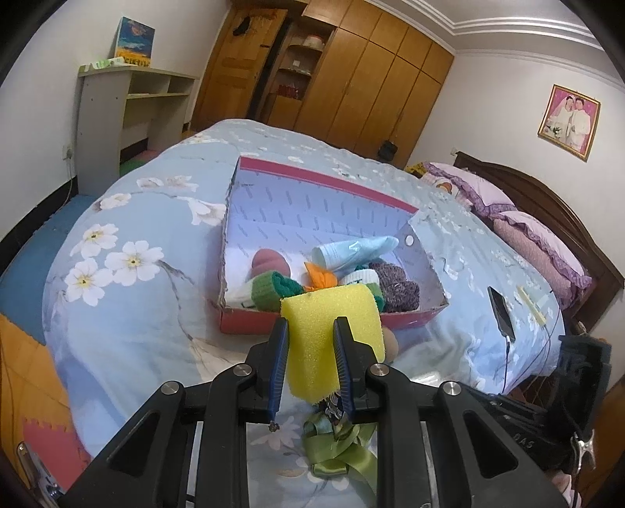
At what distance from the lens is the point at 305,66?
7.887ft

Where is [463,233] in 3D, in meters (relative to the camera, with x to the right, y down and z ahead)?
(0.613, -0.118, 0.841)

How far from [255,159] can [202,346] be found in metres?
0.20

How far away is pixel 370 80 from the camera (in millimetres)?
2248

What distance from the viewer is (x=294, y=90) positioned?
2.50 metres

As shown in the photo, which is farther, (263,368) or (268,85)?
(268,85)

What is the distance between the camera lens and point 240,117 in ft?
8.70

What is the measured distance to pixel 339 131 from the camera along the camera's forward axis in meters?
2.68

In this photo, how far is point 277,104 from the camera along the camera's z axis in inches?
99.54

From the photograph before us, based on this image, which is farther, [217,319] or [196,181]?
[196,181]

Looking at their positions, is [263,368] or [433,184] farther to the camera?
[433,184]

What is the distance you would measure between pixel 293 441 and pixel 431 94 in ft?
11.95

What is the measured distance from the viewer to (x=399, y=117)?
2.58m

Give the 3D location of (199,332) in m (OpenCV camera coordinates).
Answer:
(-0.100, 0.061, 0.188)

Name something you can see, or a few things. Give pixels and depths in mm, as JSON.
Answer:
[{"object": "yellow sponge", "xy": [327, 336], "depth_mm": 125}, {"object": "bed", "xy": [128, 312], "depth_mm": 166}]

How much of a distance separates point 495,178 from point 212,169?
7.434 feet

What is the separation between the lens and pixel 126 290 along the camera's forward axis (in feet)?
0.58

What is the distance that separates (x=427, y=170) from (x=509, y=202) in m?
0.71
